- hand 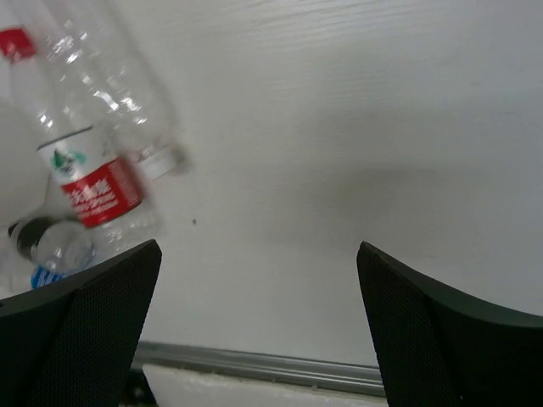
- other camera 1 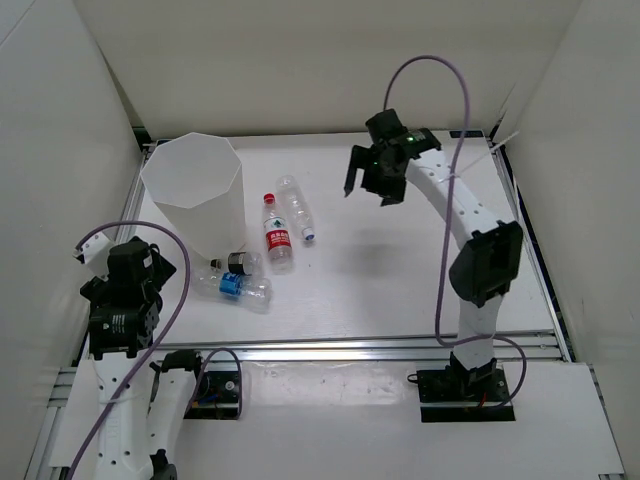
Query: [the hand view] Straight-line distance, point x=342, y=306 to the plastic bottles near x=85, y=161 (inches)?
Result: 12.2
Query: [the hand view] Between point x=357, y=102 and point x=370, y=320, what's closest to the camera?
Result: point x=370, y=320
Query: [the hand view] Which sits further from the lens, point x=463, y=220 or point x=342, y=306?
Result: point x=342, y=306
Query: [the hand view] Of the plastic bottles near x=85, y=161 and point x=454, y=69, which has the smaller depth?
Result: point x=454, y=69
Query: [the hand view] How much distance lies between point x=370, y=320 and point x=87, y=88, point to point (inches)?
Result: 13.9
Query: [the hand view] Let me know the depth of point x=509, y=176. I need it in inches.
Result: 10.6
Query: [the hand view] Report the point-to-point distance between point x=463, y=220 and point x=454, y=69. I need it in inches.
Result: 5.1
